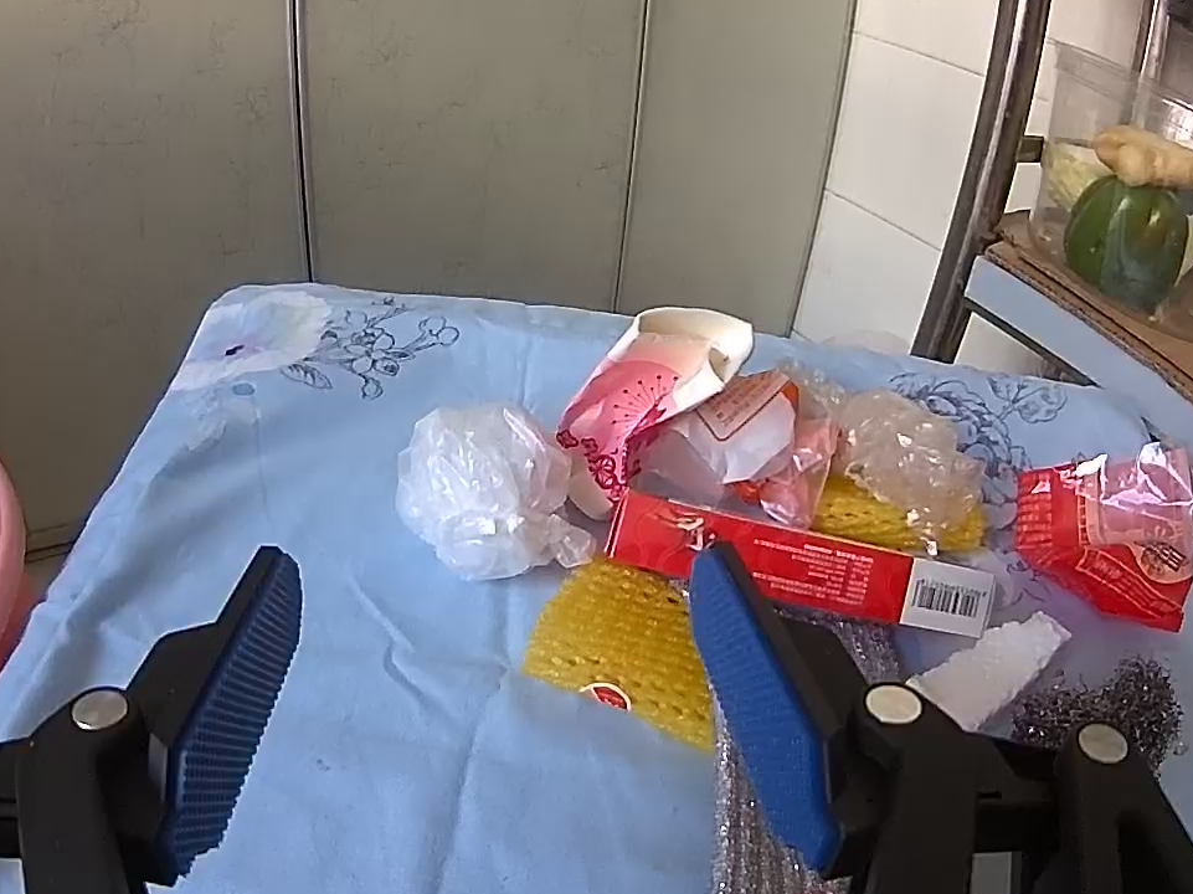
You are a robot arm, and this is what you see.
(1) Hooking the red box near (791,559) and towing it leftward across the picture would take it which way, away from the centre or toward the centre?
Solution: toward the centre
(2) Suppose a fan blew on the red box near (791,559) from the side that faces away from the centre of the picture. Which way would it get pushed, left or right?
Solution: left
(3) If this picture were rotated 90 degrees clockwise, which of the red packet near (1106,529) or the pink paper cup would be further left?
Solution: the red packet
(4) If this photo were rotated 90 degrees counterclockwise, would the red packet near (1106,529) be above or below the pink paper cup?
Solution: above
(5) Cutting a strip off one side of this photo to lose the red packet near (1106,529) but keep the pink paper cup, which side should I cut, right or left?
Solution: right
